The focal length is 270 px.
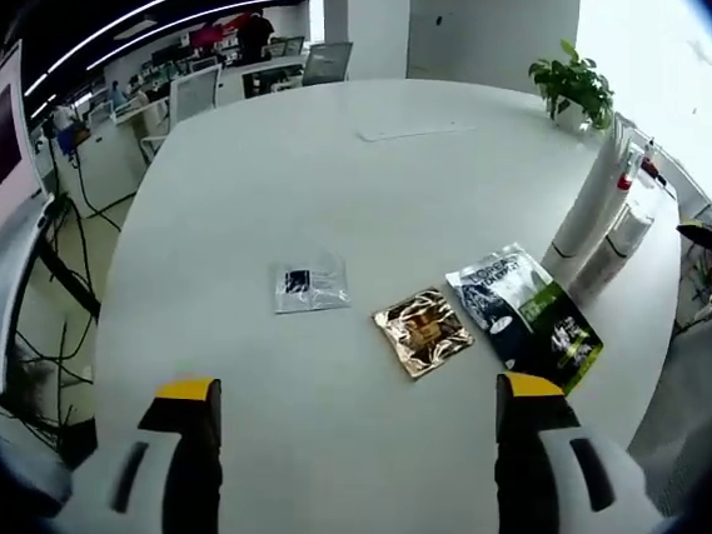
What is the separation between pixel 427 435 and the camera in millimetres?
150

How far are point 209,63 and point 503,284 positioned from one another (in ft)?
14.052

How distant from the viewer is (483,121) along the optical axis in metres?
0.544

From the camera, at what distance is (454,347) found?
190mm

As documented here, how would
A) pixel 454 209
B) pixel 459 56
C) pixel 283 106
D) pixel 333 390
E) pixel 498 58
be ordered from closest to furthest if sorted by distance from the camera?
1. pixel 333 390
2. pixel 454 209
3. pixel 283 106
4. pixel 498 58
5. pixel 459 56

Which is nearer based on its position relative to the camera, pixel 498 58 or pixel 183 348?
pixel 183 348

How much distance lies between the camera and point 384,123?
489 millimetres

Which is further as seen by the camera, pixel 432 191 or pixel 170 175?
pixel 170 175

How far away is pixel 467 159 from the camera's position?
38.9 cm

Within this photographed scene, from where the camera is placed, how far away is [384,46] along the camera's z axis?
80.75 inches

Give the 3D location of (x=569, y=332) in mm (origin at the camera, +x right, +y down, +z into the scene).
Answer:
(204, 64, 185)

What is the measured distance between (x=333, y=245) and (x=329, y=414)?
0.160 m

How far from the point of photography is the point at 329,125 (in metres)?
0.482

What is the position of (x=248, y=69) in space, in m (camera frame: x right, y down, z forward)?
(-0.932, -1.681, 1.649)

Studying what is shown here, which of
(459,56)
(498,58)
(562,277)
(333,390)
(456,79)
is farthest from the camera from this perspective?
(456,79)

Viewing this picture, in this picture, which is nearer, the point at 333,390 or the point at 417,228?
the point at 333,390

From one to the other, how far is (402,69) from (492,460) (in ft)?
10.632

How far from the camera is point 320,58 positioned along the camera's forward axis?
1.619m

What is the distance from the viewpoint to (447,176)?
1.143ft

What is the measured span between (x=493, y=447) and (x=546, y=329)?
0.378ft

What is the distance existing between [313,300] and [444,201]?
0.203m

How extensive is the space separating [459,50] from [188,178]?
126.37 inches

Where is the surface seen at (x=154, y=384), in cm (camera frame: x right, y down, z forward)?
(-17.7, 10.5, 16.4)
